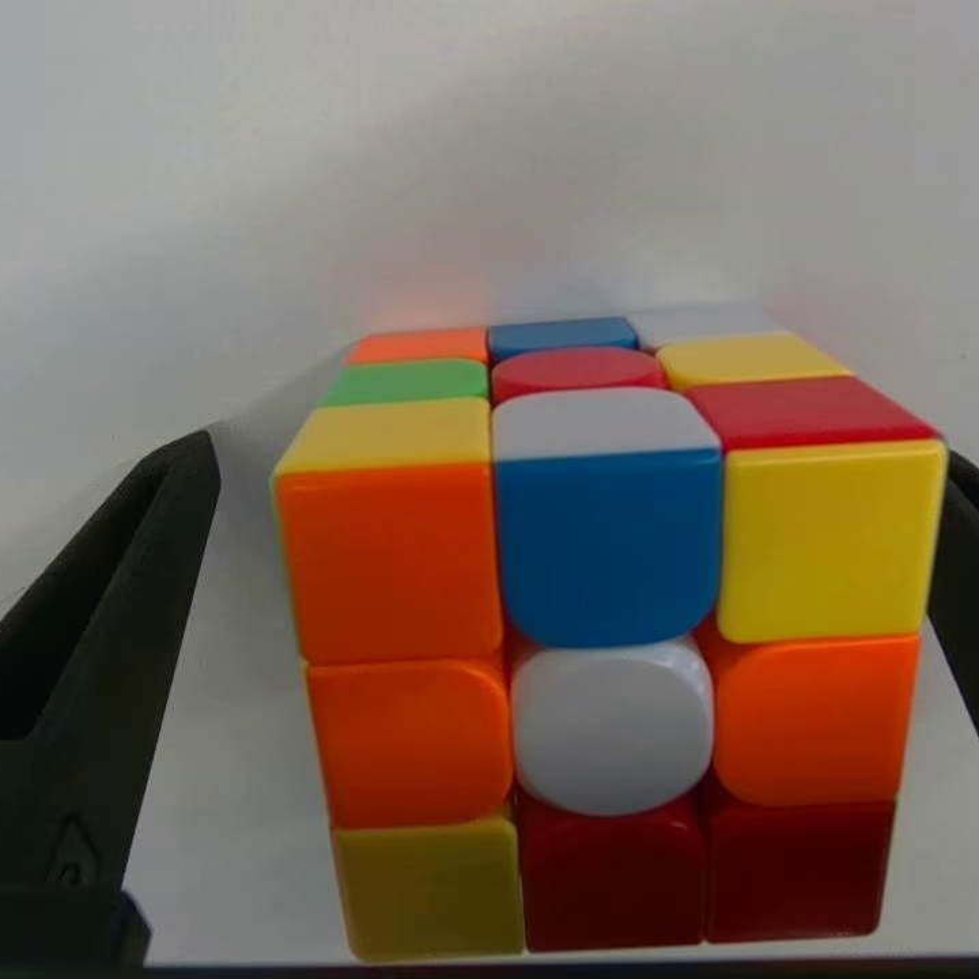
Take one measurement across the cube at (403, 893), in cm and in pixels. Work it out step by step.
True span ≈ 1.7 cm
Endpoints: (341, 899), (519, 882)
Span in the image = √((519 - 341)² + (899 - 882)²) = 179 px
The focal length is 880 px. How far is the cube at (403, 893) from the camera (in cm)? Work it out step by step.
Depth = focal length · true span / span in the image = 880 · 1.7 / 179 = 8.4 cm
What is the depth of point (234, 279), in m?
0.12
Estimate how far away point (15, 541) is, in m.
0.14
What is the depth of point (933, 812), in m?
0.16
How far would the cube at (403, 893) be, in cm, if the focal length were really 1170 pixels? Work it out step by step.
Depth = focal length · true span / span in the image = 1170 · 1.7 / 179 = 11.1 cm
